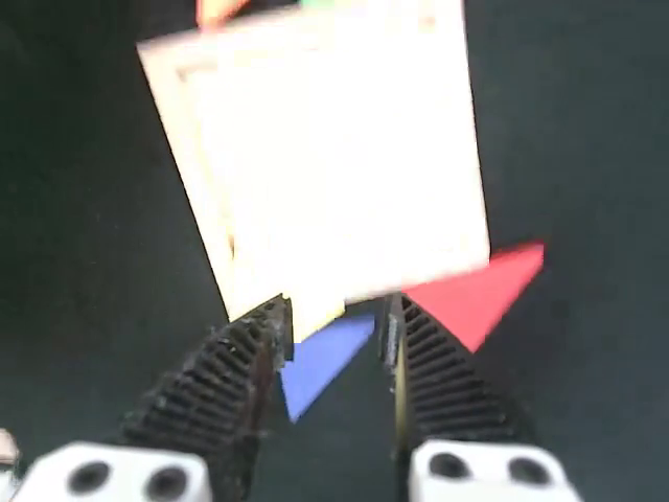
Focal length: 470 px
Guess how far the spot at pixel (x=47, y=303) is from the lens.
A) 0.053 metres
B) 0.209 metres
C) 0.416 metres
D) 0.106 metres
B)
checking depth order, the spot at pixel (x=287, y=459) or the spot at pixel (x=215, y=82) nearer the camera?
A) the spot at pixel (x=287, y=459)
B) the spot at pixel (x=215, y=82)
B)
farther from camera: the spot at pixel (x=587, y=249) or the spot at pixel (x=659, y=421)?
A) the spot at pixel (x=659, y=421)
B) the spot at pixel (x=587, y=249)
A)
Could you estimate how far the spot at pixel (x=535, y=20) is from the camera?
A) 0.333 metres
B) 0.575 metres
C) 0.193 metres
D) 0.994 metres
C)
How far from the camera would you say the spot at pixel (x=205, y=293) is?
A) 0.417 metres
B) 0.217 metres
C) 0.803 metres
B)
